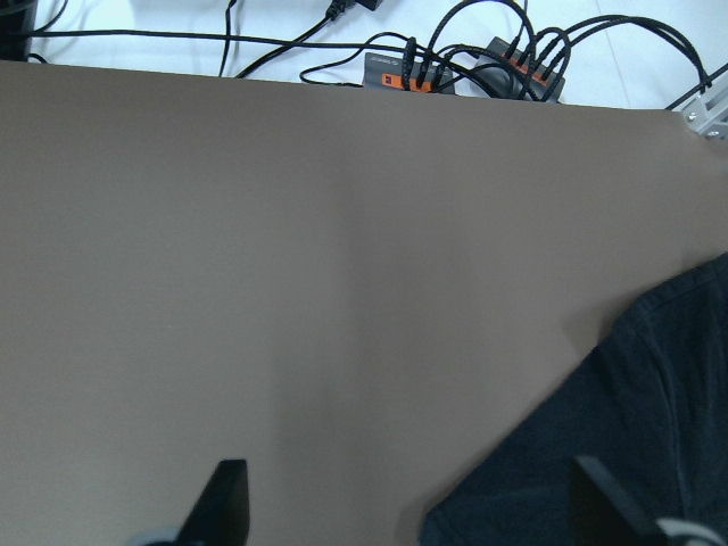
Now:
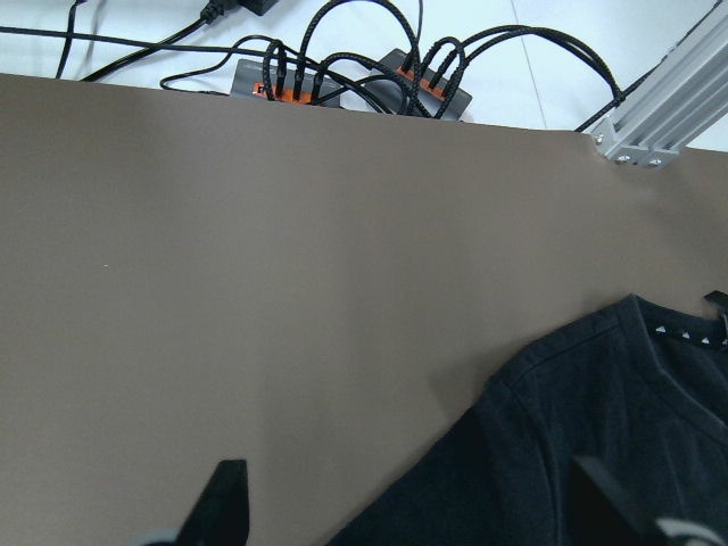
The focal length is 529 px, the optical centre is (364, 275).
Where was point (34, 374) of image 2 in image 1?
[382, 343]
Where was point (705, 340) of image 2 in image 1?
out of view
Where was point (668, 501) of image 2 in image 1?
out of view
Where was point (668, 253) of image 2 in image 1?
out of view
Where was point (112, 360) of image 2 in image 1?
[427, 328]
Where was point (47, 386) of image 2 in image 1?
[392, 350]
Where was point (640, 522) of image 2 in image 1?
on the gripper
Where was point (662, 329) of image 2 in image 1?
out of view
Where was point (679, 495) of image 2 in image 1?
out of view
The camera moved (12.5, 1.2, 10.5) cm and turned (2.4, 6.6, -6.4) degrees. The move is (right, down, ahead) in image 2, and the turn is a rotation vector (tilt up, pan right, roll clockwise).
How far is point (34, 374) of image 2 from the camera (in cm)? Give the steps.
In image 1: (382, 343)
Lens distortion: small
Without the rotation = (382, 343) rotated by (-2.4, -6.6, 6.4) degrees = (312, 364)
Disparity in x = 312 - 34 = 278 px
Pixels from centre = 312 - 364 = -52 px
Depth = (focal length · move right - pixels from centre · move ahead) / disparity = (529 · 12.5 - (-52) · 10.5) / 278 = (6612.5 - (-546)) / 278 = 7158.5 / 278 = 25.8 cm
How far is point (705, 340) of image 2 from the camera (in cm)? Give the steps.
In image 1: out of view, so can't triangulate
Depth by eye ≈ 39.3 cm
